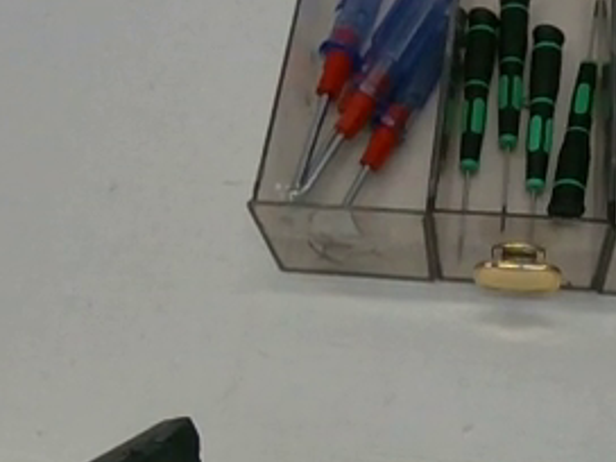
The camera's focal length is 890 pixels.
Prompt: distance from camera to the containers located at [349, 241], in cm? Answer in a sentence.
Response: It's 41.1 centimetres away.

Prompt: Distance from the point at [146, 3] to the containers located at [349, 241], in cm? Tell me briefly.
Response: About 22.4 centimetres.

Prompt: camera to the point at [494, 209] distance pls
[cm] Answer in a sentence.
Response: It's about 44.6 centimetres away.

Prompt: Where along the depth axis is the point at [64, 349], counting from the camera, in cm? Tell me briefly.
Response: Maybe 45.1 centimetres.

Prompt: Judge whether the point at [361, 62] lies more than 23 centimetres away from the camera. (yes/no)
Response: Yes

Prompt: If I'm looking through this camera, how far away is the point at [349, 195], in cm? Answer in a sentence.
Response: The depth is 45.4 centimetres.

